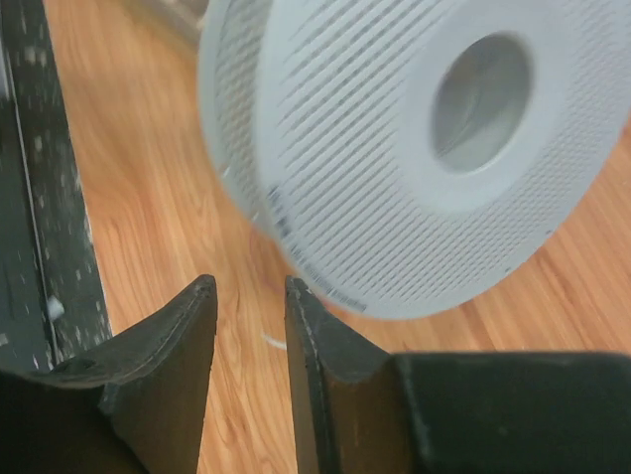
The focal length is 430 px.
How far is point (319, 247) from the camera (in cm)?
16.2
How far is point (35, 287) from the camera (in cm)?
28.4
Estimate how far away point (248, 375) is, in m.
0.29
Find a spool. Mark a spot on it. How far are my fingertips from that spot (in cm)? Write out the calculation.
Where the fingertips would meet: at (249, 287), depth ≈ 14.9 cm
Spool: at (412, 119), depth ≈ 15.4 cm
Ahead = object depth - fingertip depth = 15.4 - 14.9 = 0.5 cm
Right of the fingertips ≈ 5.9 cm
Down from the fingertips ≈ -6.0 cm
Distance = √(ahead² + right² + down²) = √(0.5² + 5.9² + (-6.0)²) = 8.4 cm
